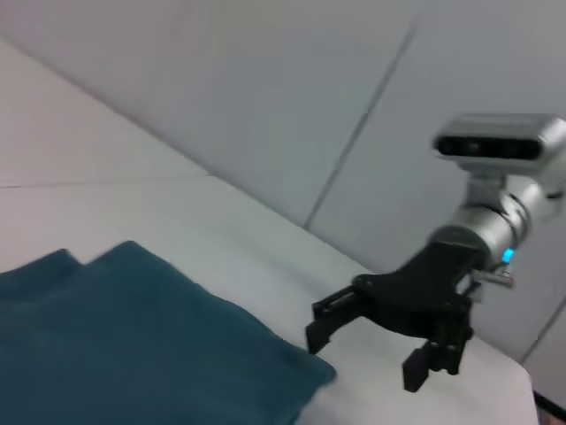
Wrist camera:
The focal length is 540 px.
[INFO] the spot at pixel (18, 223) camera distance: 49 centimetres
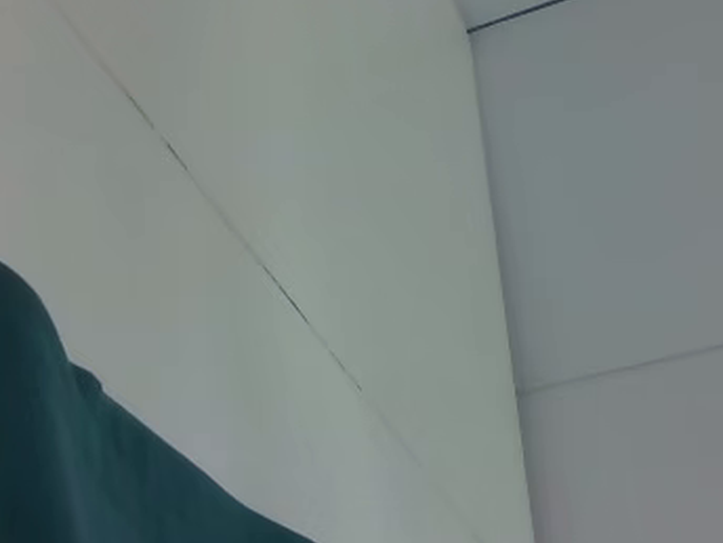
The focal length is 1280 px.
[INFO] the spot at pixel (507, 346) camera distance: 105 centimetres
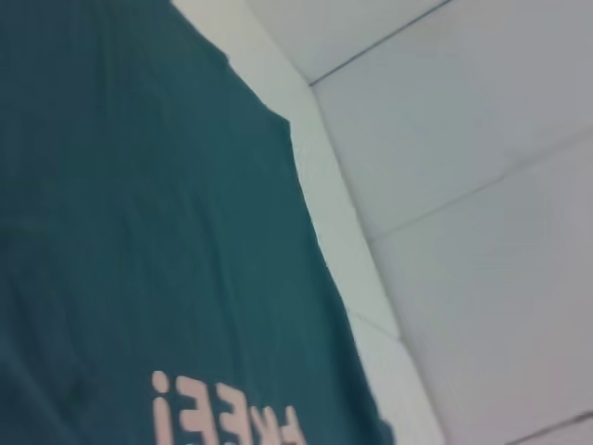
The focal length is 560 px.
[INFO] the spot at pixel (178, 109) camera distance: 52 centimetres
